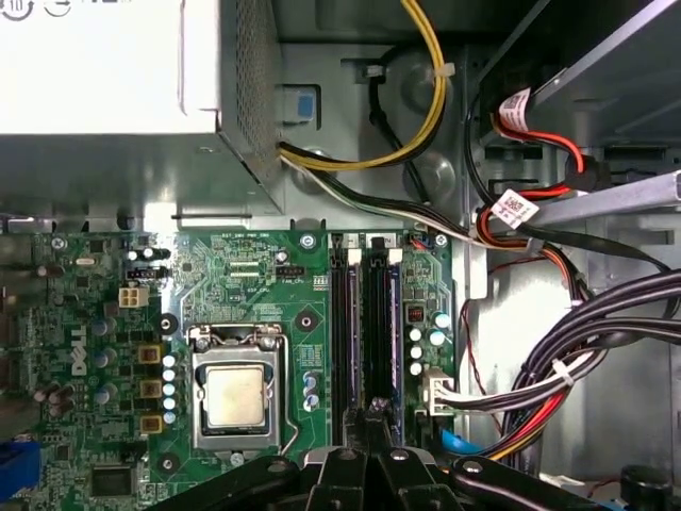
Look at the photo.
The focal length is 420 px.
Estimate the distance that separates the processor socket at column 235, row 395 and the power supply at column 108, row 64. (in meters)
0.174 metres
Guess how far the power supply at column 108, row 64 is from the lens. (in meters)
0.086 metres
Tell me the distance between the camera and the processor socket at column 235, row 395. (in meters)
0.220 metres
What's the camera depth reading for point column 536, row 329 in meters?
0.250 metres
